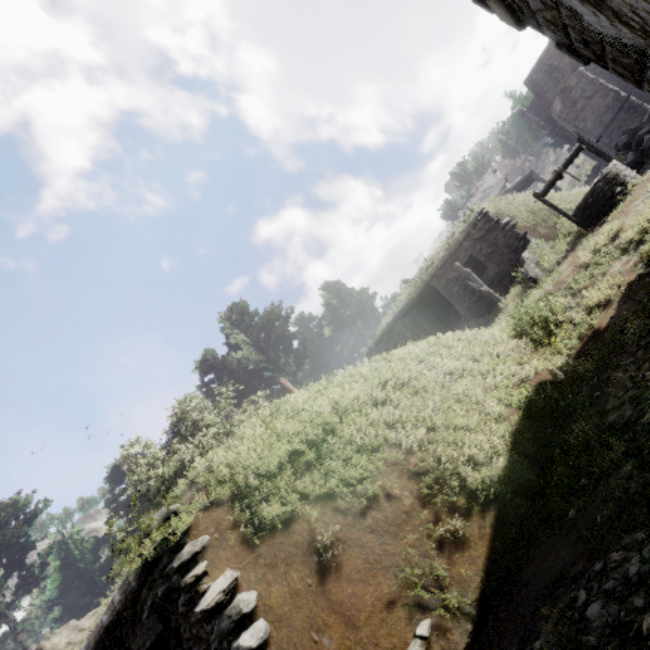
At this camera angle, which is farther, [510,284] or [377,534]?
[510,284]

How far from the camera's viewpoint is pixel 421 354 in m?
8.55

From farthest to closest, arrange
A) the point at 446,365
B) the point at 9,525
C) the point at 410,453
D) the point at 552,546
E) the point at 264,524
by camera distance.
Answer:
the point at 9,525, the point at 446,365, the point at 410,453, the point at 264,524, the point at 552,546

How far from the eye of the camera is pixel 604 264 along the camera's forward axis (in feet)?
30.2

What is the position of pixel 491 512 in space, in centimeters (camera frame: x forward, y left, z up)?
(544, -193, -214)

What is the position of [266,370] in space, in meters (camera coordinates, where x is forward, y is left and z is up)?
(38.84, 4.42, -3.49)

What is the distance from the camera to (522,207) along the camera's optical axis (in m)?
17.3

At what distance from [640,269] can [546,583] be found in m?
5.85

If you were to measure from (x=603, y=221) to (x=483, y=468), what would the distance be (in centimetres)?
964

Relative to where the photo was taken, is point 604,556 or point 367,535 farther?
point 367,535

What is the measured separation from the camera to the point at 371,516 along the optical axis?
566cm

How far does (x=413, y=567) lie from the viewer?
5.19 meters

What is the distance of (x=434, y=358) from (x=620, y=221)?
19.4ft

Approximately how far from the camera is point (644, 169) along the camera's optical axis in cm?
1269

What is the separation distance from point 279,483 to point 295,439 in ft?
2.28

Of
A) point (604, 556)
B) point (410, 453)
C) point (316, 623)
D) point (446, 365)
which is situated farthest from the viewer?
point (446, 365)

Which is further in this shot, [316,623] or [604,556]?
[316,623]

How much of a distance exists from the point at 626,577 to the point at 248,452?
14.7ft

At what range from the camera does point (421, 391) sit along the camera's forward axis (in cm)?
757

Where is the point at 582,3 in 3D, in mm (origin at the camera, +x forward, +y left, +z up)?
(3111, -1868, 2337)

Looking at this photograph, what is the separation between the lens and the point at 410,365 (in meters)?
8.18

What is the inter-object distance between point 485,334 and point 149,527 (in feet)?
23.3

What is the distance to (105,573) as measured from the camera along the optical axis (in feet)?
135
